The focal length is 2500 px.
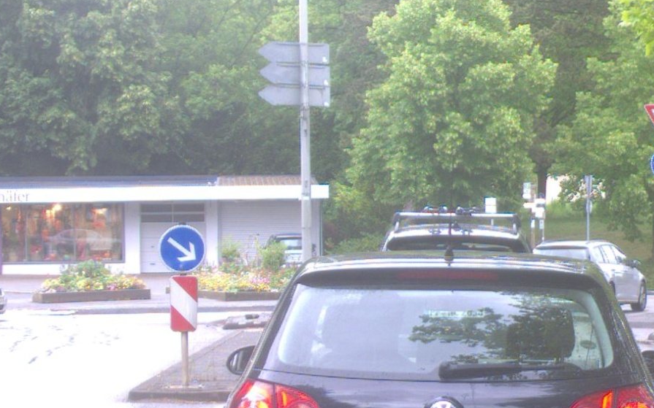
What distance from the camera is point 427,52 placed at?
255 feet

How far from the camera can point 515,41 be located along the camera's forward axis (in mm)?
79675

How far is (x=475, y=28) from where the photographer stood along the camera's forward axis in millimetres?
78745

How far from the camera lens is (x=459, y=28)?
260ft

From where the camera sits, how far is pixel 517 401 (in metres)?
8.26

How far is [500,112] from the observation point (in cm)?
7898

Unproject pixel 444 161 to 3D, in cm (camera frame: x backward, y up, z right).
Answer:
(-7886, 133, 369)

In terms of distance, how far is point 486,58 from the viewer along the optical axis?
261 ft

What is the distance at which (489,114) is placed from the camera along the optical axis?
79.5 m

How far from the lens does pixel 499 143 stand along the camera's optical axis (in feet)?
258
